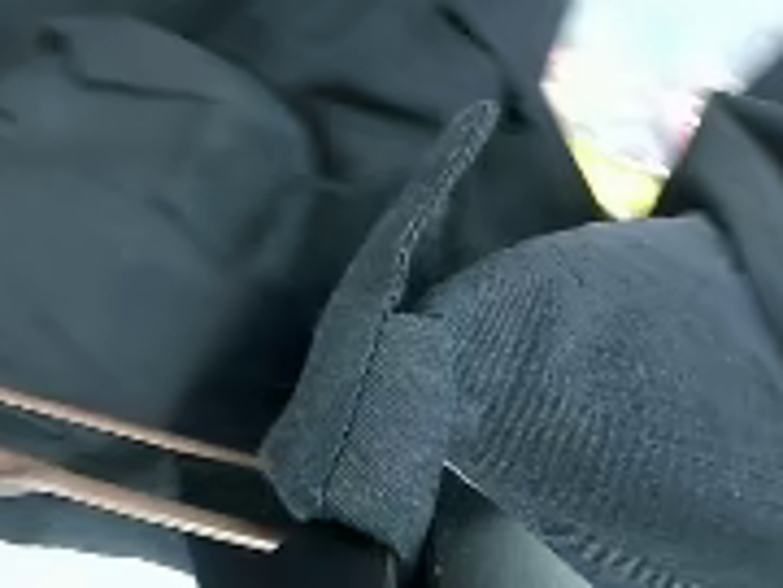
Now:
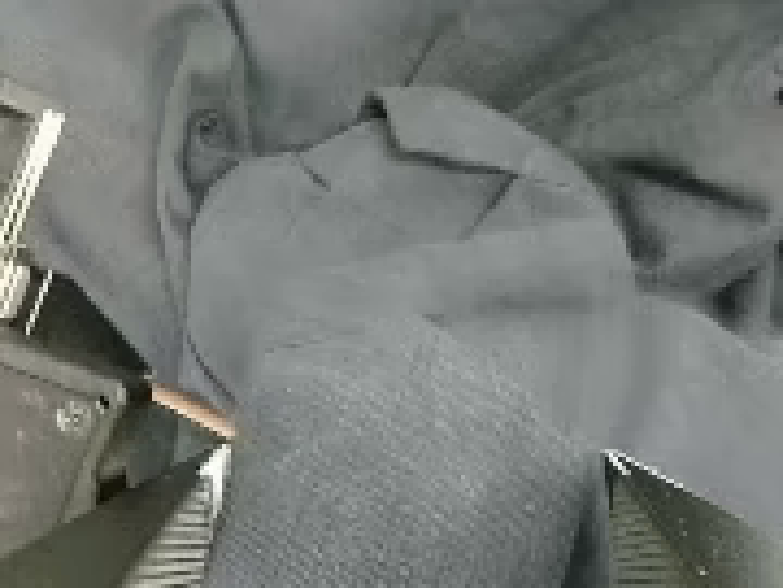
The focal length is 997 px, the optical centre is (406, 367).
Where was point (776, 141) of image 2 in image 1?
[450, 61]
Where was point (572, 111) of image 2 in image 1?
[262, 40]
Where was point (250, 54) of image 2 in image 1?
out of view
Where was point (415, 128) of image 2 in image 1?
[99, 57]
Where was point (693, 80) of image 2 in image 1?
[370, 5]
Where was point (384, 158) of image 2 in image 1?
[70, 89]
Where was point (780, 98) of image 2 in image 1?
[450, 20]
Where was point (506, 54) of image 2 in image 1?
out of view
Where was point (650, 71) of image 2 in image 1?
out of view
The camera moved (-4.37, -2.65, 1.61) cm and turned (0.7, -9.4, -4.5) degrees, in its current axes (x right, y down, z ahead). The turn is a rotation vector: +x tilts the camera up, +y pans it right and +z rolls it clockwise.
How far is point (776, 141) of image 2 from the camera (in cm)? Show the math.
Same point in image 1: (450, 61)
Lens distortion: small
With the camera's turn undone = (450, 61) rotated by (-0.7, 9.4, 4.5) degrees = (640, 78)
Shift in x = 640 − 776 = -136 px
Pixels from centre = 640 − 406 = 234 px
Depth = (focal length × move right − pixels from centre × move ahead) ÷ shift = (997 × (-4.37) − 234 × 1.61) ÷ (-136) = (-4356.89 − 376.74) ÷ (-136) = -4733.63 ÷ (-136) = 34.8 cm
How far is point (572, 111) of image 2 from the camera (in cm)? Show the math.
Same point in image 1: (262, 40)
Lens distortion: small
With the camera's turn undone = (262, 40) rotated by (-0.7, 9.4, 4.5) degrees = (452, 52)
Shift in x = 452 − 572 = -120 px
Pixels from centre = 452 − 406 = 46 px
Depth = (focal length × move right − pixels from centre × move ahead) ÷ shift = (997 × (-4.37) − 46 × 1.61) ÷ (-120) = (-4356.89 − 74.06) ÷ (-120) = -4430.95 ÷ (-120) = 36.9 cm
